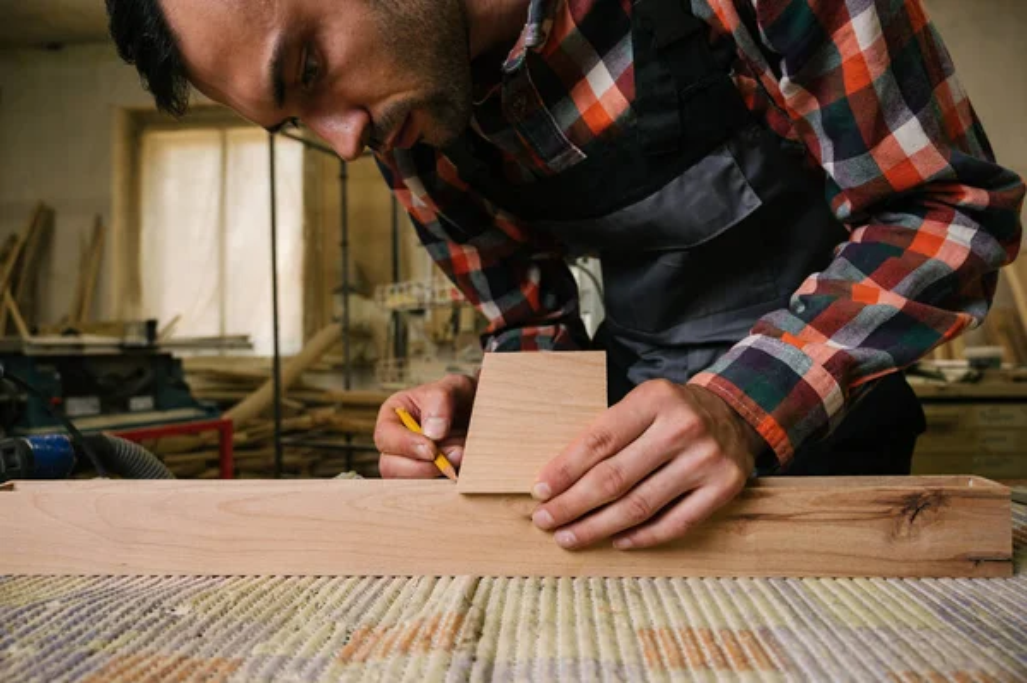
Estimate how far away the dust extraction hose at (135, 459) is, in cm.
109.9
